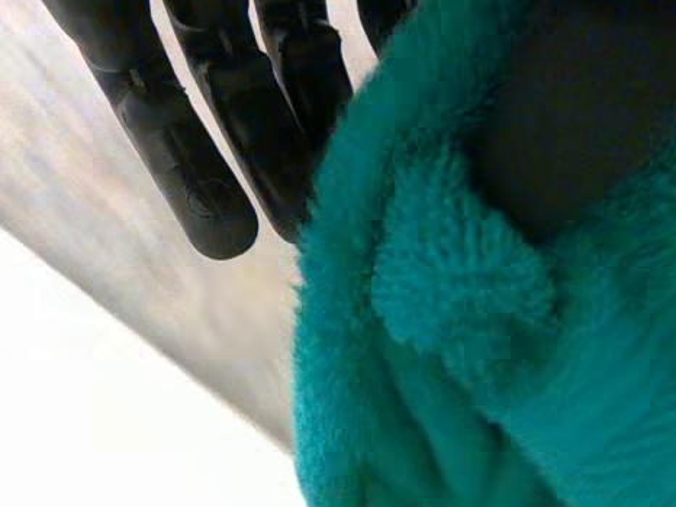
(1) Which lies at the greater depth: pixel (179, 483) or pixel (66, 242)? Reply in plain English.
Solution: pixel (66, 242)
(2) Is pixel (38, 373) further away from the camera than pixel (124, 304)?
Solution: no
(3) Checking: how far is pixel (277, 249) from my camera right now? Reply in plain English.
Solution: Its depth is about 49.0 cm.
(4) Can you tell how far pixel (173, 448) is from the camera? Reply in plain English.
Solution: I'd say 42.6 cm.
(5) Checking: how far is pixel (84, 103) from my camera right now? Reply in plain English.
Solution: Roughly 47.5 cm.
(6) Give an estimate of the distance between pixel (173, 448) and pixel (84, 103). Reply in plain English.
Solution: I get 28.4 cm.
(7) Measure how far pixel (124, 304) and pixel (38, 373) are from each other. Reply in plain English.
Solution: I get 9.8 cm.
